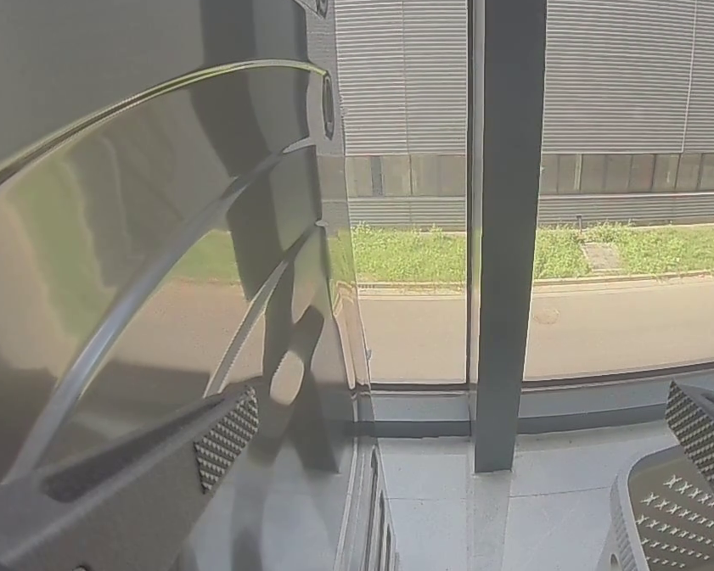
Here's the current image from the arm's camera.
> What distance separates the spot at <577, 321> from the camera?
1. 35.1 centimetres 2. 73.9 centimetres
2. 73.9 centimetres
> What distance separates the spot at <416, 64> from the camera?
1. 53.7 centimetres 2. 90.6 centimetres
1. 53.7 centimetres
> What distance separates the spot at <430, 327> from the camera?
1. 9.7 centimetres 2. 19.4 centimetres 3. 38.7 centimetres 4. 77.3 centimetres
4. 77.3 centimetres
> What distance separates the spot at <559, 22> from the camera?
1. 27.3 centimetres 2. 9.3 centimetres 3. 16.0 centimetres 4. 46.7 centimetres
4. 46.7 centimetres
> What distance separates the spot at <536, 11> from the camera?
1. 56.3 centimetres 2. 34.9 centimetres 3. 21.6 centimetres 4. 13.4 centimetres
2. 34.9 centimetres
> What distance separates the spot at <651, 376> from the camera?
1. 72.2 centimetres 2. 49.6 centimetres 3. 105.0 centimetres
1. 72.2 centimetres
